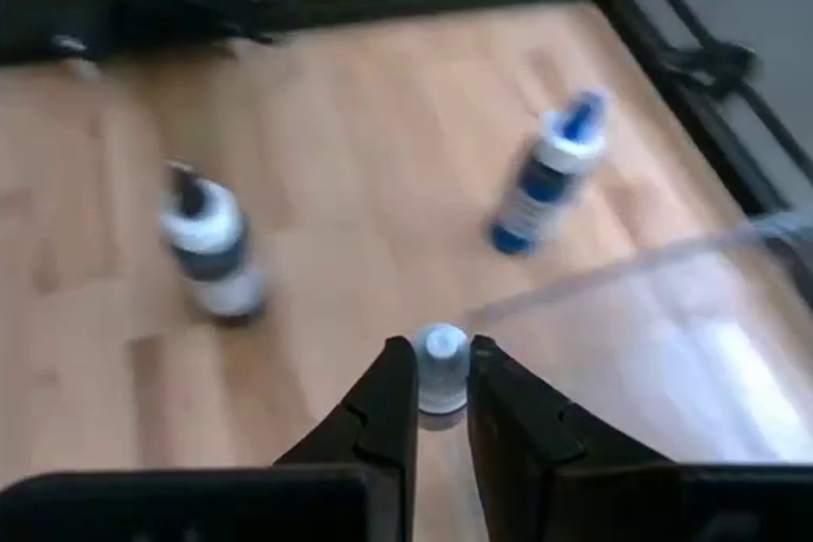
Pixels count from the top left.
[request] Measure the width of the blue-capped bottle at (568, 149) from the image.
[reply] Around 3 cm.
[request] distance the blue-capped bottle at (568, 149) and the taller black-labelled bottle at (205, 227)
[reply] Around 17 cm.
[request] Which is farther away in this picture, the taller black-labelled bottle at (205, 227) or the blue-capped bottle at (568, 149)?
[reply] The blue-capped bottle.
